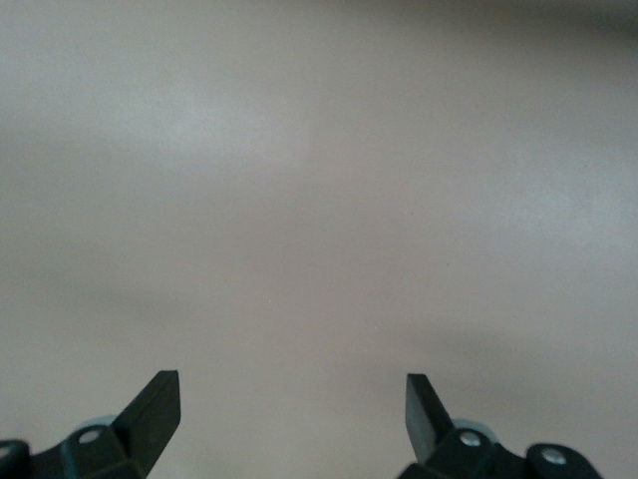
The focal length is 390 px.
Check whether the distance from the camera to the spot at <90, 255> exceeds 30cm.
yep
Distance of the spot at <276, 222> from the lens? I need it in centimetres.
55.4cm
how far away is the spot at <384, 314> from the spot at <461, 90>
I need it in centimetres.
33.0cm
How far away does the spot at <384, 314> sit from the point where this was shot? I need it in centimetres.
55.6cm
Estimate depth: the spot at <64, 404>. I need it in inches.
23.5in
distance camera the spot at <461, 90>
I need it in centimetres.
52.5cm
